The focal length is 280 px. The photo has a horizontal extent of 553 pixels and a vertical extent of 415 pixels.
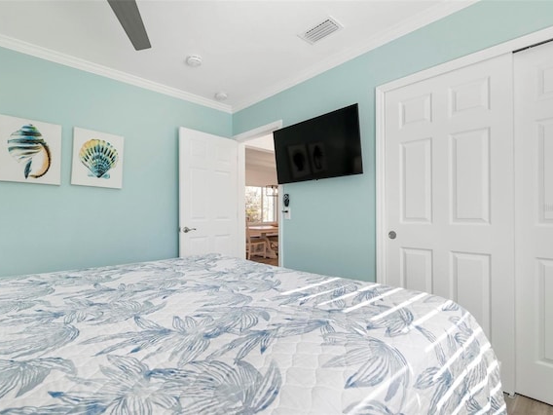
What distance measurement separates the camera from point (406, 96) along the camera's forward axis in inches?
86.0

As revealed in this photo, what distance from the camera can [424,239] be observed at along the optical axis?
2.09 metres

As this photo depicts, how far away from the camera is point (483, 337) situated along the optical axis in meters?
1.09

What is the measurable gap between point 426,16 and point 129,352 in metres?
2.63

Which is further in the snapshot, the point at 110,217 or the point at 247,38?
the point at 110,217

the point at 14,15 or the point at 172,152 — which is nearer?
the point at 14,15

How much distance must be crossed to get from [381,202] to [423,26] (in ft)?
4.29

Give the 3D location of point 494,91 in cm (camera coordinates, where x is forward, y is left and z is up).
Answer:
(181, -135, 72)

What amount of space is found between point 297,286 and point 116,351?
845 millimetres

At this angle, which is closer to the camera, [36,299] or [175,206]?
[36,299]

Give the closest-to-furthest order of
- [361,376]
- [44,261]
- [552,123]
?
[361,376] → [552,123] → [44,261]

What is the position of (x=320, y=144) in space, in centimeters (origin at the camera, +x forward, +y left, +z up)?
(263, -41, 58)

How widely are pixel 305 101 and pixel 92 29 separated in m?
1.90

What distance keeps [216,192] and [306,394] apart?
3003 mm

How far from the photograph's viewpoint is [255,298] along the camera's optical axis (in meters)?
1.23

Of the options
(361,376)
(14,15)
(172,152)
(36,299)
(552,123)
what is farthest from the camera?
(172,152)

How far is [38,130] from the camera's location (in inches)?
91.5

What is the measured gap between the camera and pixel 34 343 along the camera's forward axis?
0.79 metres

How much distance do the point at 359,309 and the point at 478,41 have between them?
1920 mm

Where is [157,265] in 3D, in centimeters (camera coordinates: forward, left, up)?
(198, 85, -41)

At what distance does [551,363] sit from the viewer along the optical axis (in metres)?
1.67

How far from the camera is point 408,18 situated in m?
2.11

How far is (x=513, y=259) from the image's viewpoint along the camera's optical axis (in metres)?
1.75
